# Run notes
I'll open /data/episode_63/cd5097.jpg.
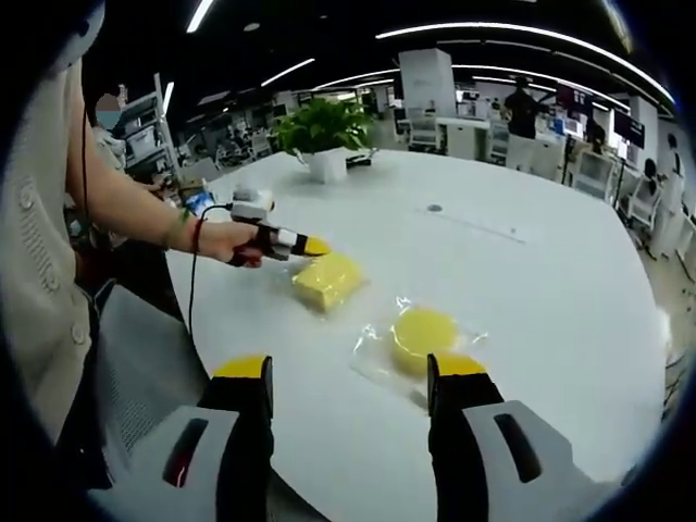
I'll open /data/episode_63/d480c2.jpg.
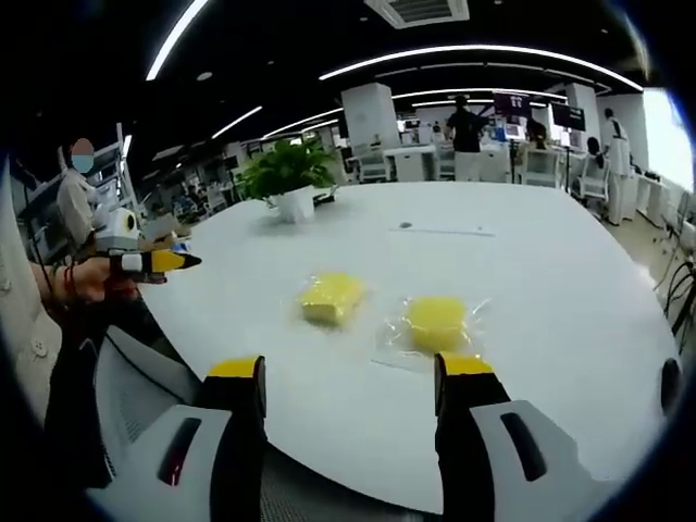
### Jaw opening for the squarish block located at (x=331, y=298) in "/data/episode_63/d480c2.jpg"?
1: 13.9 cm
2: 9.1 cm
2

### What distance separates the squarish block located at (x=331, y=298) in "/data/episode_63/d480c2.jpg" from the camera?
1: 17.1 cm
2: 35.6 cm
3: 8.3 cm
2

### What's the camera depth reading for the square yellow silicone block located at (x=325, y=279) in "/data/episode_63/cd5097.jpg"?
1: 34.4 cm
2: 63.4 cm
1

